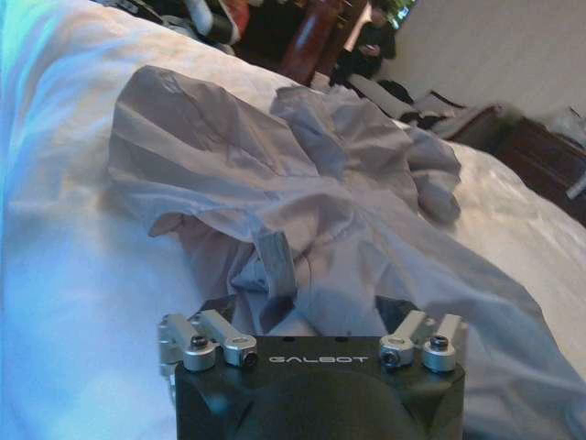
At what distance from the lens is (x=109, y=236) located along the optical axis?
31.4cm

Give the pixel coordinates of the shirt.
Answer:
[302, 183]

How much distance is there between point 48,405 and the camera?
217 millimetres

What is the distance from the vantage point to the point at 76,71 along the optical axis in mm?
474

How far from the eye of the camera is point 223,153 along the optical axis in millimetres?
450

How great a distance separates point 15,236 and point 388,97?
381.1 centimetres

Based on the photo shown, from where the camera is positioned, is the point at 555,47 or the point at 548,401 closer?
the point at 548,401

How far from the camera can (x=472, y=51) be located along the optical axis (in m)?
3.683

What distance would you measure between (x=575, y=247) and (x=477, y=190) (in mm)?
401

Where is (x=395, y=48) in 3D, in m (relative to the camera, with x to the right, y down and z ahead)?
(1.253, -2.055, 4.178)

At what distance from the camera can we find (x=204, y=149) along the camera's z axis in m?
0.440

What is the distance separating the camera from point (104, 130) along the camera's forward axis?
41.0cm

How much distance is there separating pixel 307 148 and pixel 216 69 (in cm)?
29.5

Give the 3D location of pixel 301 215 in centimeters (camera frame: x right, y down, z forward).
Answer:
(1.2, -0.6, 32.5)

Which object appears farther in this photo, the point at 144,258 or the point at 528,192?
the point at 528,192

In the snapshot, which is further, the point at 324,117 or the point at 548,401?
the point at 324,117

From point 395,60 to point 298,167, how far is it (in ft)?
14.939

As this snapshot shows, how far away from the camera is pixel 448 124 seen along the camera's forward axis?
314.7 centimetres
